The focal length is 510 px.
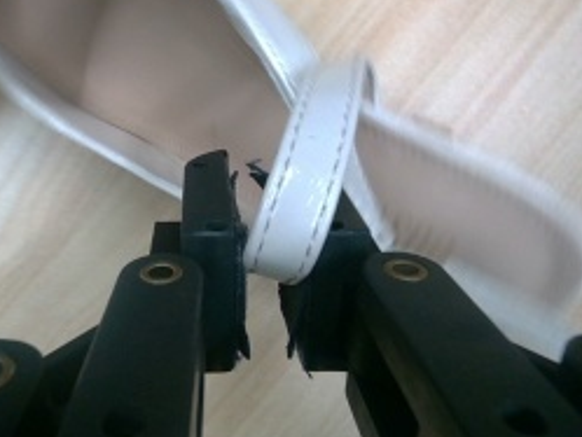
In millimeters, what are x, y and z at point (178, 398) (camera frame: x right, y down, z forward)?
(-12, 20, 55)

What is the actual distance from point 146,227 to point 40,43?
7.6 cm

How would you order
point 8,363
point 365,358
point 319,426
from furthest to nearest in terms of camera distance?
point 319,426 → point 365,358 → point 8,363

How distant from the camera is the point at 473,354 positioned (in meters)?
0.07

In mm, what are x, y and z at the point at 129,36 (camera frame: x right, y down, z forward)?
(-57, -65, 173)

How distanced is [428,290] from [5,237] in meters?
0.15

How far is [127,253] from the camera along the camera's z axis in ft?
0.58

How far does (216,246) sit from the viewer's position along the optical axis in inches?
3.35

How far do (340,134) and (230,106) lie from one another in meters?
0.10

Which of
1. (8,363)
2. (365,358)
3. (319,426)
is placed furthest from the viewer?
(319,426)

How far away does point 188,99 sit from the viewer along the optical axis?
0.584 ft

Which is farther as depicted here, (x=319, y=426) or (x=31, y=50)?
(x=319, y=426)

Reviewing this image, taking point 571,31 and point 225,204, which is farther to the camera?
point 571,31

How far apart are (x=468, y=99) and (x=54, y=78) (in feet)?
0.50

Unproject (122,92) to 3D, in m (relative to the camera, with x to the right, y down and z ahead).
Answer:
(-0.061, -0.046, 0.175)

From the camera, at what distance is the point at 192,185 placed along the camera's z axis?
10.3cm

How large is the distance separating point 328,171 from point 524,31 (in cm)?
15.2

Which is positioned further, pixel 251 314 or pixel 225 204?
pixel 251 314

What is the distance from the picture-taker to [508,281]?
20.5 cm

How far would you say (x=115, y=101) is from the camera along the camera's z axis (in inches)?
6.91

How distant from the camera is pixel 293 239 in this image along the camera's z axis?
8.8 centimetres

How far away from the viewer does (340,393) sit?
19.2cm

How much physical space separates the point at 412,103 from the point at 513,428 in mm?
153
